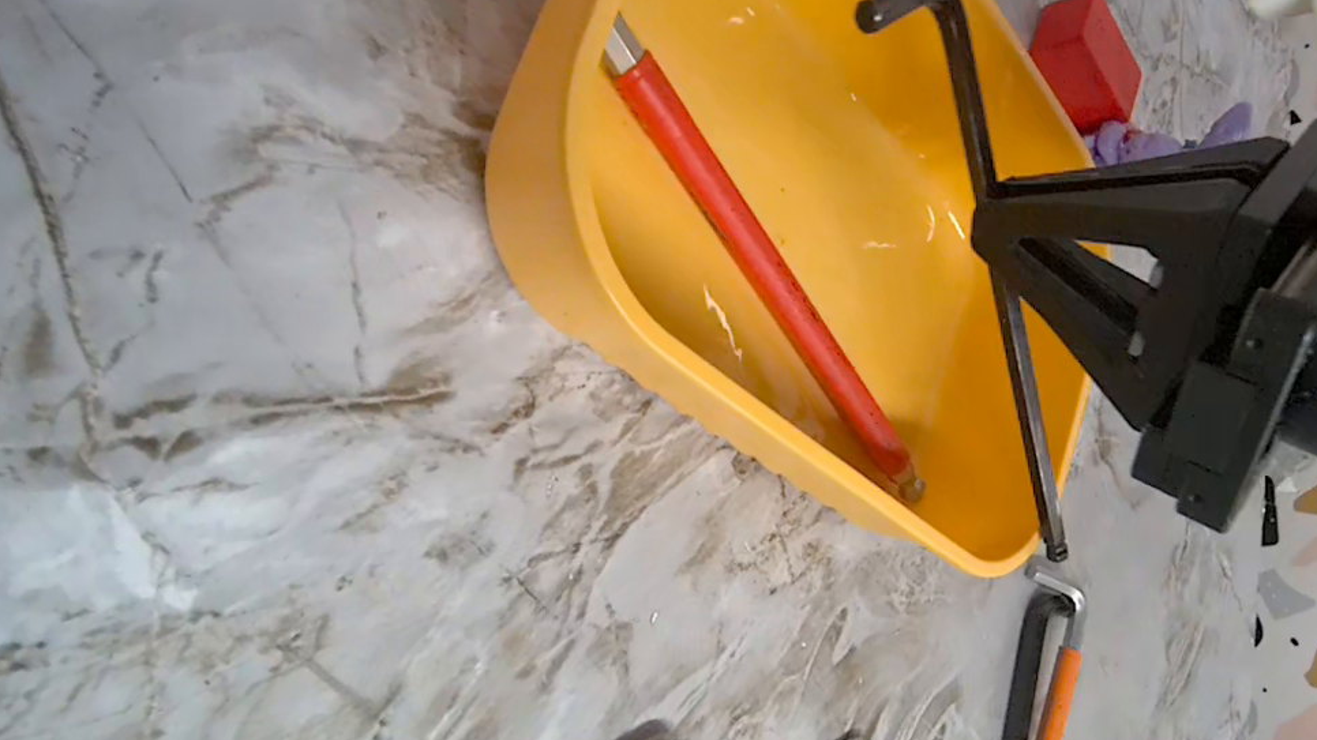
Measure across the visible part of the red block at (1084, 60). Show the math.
Physical span ≈ 5.9 cm
Edge pixels: (1055, 2), (1115, 119)
Span in the image = √((1115 − 1055)² + (119 − 2)²) = 131 px
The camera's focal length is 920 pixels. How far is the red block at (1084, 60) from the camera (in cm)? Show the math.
Distance = focal length × physical span ÷ span in the image = 920 × 5.9 ÷ 131 = 41.4 cm
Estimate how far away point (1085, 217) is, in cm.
25.3
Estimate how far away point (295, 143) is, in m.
0.224
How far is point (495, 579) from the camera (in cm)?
26.5
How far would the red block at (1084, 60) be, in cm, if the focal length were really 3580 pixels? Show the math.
Distance = focal length × physical span ÷ span in the image = 3580 × 5.9 ÷ 131 = 161.2 cm
